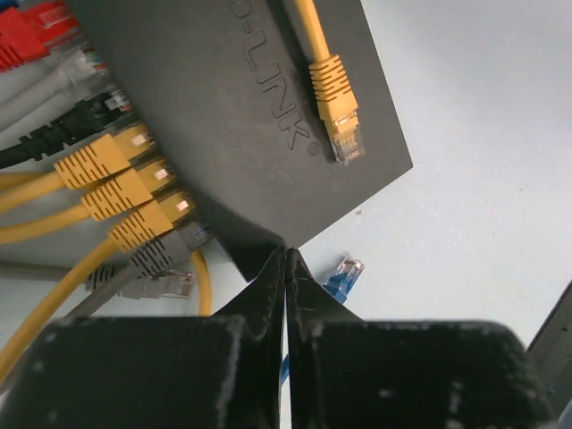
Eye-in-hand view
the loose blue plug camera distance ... 8 in
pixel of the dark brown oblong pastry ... dark brown oblong pastry not visible
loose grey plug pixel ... (x=155, y=289)
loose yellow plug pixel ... (x=335, y=99)
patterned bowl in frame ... no
